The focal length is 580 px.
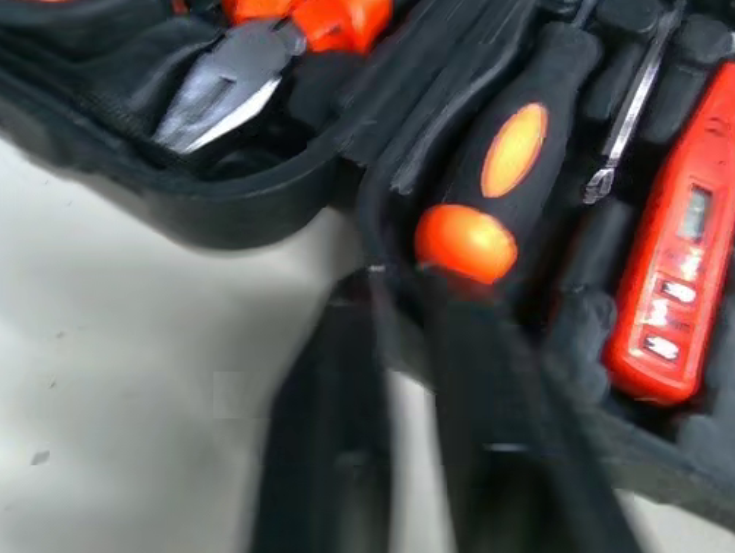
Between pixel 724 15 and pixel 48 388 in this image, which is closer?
pixel 48 388

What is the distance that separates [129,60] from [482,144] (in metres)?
0.083

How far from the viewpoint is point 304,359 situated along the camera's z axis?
77 millimetres

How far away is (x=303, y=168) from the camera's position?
0.386ft

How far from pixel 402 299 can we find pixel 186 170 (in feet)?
0.193

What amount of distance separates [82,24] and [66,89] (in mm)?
15

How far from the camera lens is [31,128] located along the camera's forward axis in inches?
4.97

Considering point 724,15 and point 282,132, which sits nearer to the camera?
point 282,132

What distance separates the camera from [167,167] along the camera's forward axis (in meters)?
0.124

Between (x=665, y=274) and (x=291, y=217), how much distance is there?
0.078 metres

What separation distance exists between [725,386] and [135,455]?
110 mm

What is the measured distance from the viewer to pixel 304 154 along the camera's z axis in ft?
0.393

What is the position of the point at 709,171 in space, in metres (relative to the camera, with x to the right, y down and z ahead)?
(0.078, -0.024, 0.132)

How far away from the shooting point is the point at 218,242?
0.414ft

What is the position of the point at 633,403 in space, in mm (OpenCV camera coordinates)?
(50, 24, 110)

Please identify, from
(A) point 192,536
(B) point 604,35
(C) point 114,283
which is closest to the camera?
(A) point 192,536

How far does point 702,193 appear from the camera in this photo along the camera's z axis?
12.9 centimetres

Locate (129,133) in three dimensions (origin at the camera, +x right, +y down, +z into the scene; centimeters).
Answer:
(-5.2, -3.1, 12.3)

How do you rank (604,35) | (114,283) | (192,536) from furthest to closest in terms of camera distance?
(604,35)
(114,283)
(192,536)

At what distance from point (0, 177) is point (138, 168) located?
4.2 cm

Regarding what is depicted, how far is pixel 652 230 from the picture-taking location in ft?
0.405

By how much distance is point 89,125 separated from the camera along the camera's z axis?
12.4 centimetres

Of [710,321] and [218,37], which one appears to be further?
[218,37]
